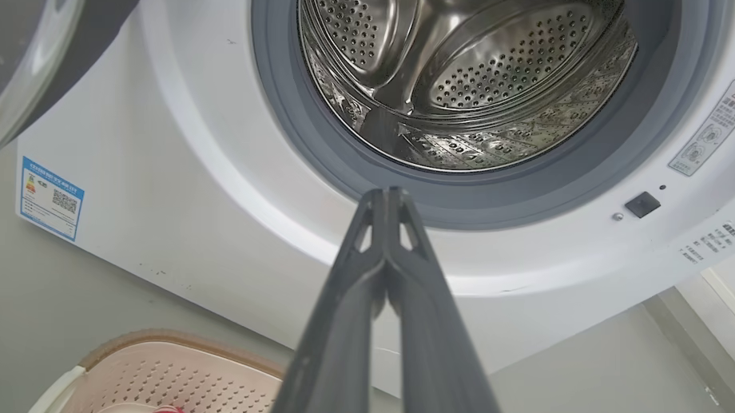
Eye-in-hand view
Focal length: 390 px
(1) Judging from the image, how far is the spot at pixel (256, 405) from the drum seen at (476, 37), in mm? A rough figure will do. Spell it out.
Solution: Six hundred seventeen millimetres
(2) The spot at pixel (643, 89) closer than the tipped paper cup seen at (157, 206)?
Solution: No tipped paper cup in view
